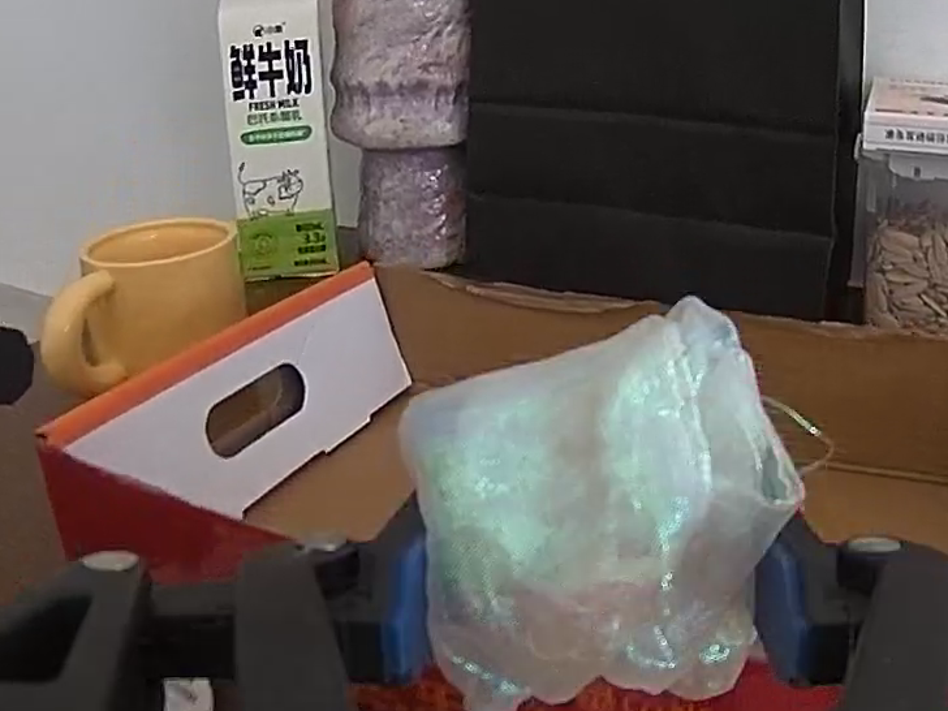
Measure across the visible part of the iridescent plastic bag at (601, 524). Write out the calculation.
True size ≈ 4.7 cm
Endpoints: (542, 361), (662, 691)
Size in pixels = sqrt((662 - 542)^2 + (691 - 361)^2) = 351 px
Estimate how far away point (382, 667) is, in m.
0.092
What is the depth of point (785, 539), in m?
0.113
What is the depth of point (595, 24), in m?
0.609
